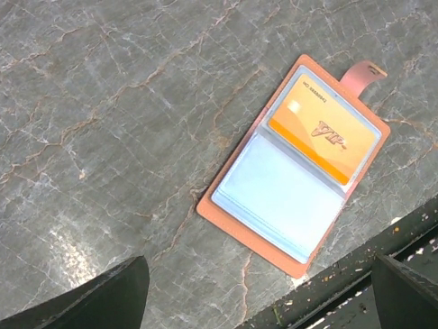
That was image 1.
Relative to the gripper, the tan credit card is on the right.
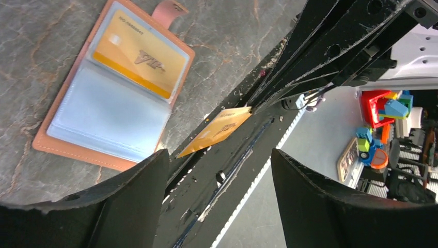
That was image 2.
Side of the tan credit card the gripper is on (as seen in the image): right
